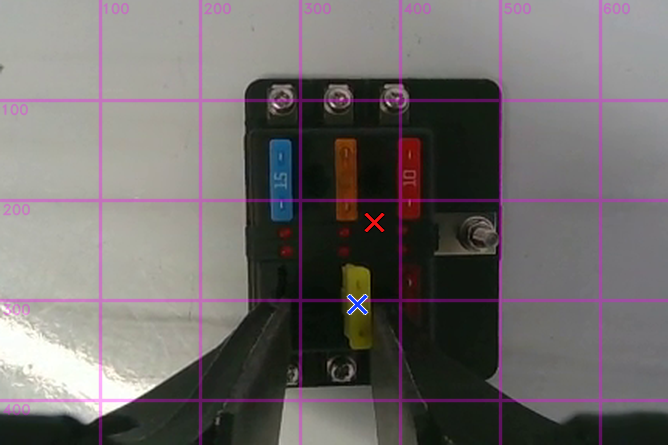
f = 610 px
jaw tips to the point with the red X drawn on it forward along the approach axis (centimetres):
1.4
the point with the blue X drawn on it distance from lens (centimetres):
14.3
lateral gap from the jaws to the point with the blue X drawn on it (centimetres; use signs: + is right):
+1.0
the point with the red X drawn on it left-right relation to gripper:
right
